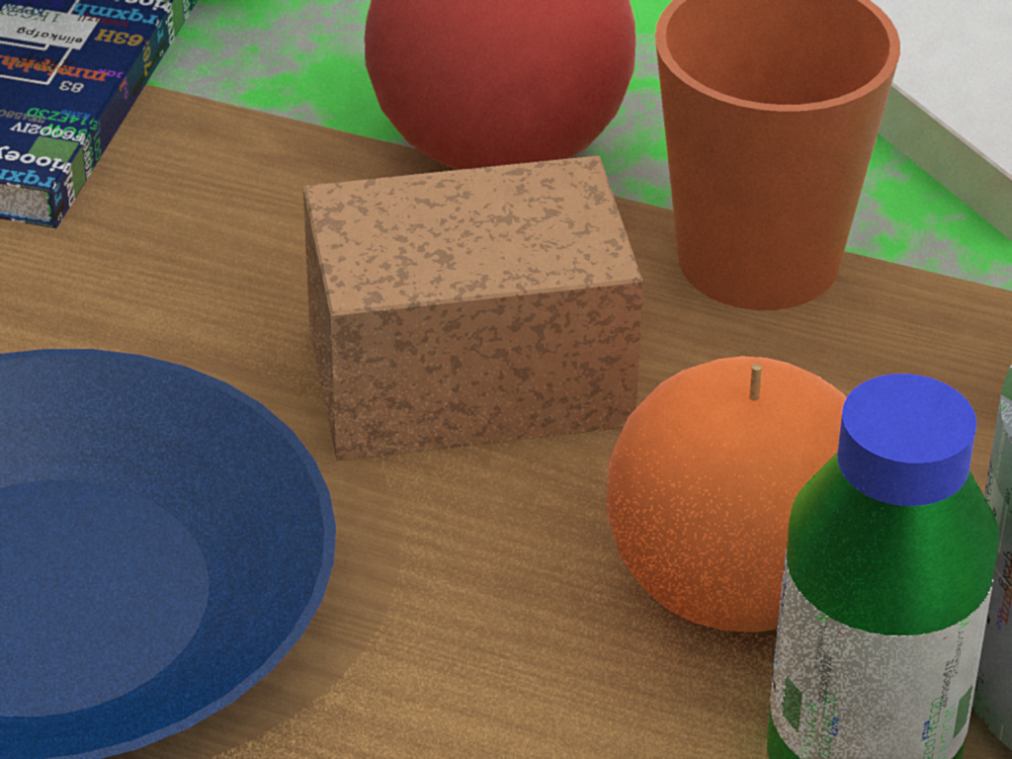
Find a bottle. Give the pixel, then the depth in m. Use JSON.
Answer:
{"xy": [885, 583], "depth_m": 0.647}

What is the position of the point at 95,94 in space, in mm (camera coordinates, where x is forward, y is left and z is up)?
(899, 128, 89)

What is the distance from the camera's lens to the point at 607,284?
0.769 metres

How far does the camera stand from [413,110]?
85.7 centimetres

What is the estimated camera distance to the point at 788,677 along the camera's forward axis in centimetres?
68.5

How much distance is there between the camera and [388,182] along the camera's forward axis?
0.802 m

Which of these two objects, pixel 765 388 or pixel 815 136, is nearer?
pixel 765 388

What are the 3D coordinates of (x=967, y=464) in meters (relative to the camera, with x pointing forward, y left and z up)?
(0.642, -0.103, -0.019)

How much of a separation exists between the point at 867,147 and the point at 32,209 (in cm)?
25.3

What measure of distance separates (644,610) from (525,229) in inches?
4.38

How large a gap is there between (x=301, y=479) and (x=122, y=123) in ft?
0.657

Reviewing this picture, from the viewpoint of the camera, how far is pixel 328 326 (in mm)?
769

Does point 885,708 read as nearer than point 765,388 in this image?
Yes

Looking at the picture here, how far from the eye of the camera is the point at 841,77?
84.1 centimetres

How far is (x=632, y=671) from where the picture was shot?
73.6cm

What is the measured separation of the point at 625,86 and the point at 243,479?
0.614ft

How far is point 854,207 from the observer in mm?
834

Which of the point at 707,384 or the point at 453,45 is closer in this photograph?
the point at 707,384
